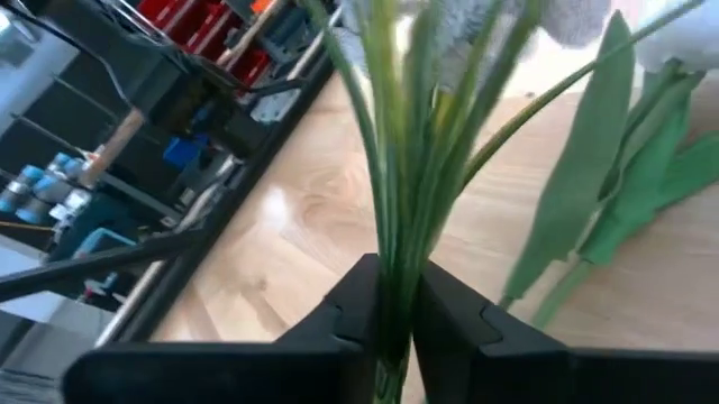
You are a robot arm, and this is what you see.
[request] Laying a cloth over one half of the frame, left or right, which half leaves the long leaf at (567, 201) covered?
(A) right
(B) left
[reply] A
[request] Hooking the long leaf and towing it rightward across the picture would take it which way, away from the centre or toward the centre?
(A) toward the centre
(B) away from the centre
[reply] B
